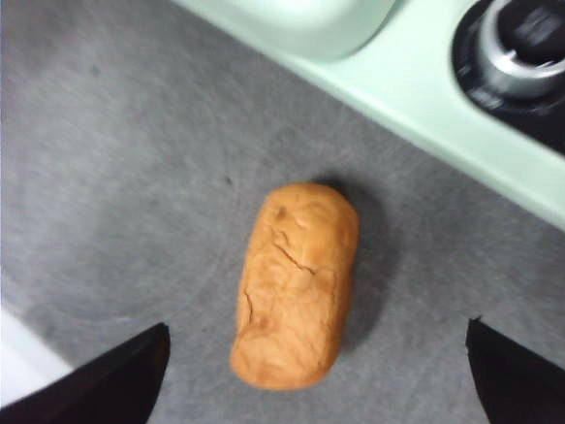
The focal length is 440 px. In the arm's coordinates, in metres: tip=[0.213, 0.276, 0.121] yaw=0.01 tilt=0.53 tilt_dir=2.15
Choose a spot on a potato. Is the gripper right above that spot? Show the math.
Potato: at (296, 283)
Going straight down, the gripper lands at: (378, 305)
Gap right in the picture ≈ -0.026 m
Gap up in the picture ≈ 0.012 m
Picture right, in the arm's axes = (cos(yaw), sin(yaw)) = (cos(0.01), sin(0.01)) = (1.000, 0.010)
Picture up, in the arm's axes = (-sin(yaw), cos(yaw)) = (-0.010, 1.000)
Move = gap right * picture right + gap up * picture up = -0.026 * (1.000, 0.010) + 0.012 * (-0.010, 1.000) = (-0.026, 0.012) m
New position = tip + move = (0.213, 0.276) + (-0.026, 0.012) = (0.187, 0.288) m
Length of the move = sqrt((-0.026)^2 + 0.012^2) = 0.029 m
Lined up (within 0.02 m)? 0.029 >= 0.02, so no
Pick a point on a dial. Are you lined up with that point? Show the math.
Dial: at (530, 39)
Going straight down, the gripper lands at: (378, 305)
Gap right in the picture ≈ 0.059 m
Gap up in the picture ≈ 0.091 m
Picture right, in the arm's axes = (cos(yaw), sin(yaw)) = (cos(0.01), sin(0.01)) = (1.000, 0.010)
Picture up, in the arm's axes = (-sin(yaw), cos(yaw)) = (-0.010, 1.000)
Move = gap right * picture right + gap up * picture up = 0.059 * (1.000, 0.010) + 0.091 * (-0.010, 1.000) = (0.058, 0.092) m
New position = tip + move = (0.213, 0.276) + (0.058, 0.092) = (0.271, 0.368) m
Length of the move = sqrt(0.058^2 + 0.092^2) = 0.109 m
Lined up (within 0.02 m)? 0.109 >= 0.02, so no
